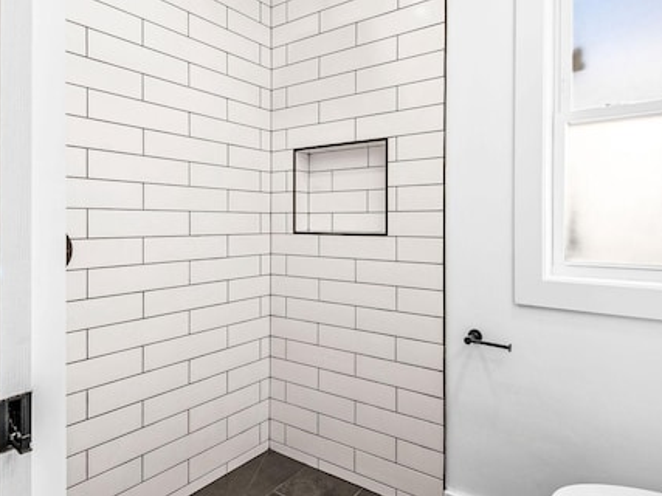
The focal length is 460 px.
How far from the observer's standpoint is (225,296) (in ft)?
6.96

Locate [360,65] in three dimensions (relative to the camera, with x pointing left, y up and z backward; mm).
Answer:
(-131, 809, -1976)

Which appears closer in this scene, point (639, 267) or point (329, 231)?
point (639, 267)

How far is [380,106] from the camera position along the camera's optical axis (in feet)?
6.33

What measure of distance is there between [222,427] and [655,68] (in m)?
2.20

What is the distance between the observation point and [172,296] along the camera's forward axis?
190 cm

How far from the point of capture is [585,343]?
1524mm

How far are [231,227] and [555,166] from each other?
138 cm

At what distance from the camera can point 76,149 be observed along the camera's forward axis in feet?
5.12

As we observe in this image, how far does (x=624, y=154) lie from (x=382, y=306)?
1.06m

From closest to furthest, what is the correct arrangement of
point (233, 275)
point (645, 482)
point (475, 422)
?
point (645, 482), point (475, 422), point (233, 275)

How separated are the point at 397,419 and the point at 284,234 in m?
0.99

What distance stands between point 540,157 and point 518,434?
987 mm

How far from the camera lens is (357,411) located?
6.80 ft

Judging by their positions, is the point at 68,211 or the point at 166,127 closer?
the point at 68,211

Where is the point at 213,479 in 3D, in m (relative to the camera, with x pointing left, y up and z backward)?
(0.52, -1.01, -2.09)

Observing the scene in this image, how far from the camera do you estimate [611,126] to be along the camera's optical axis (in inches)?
60.7

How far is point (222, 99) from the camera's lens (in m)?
2.06

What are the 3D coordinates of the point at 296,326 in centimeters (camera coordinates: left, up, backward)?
(16, -38, -226)

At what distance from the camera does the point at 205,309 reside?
2.03 m

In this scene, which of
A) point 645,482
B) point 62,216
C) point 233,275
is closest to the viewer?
point 62,216

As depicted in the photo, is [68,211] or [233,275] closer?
[68,211]

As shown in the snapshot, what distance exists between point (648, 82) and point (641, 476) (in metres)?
1.26
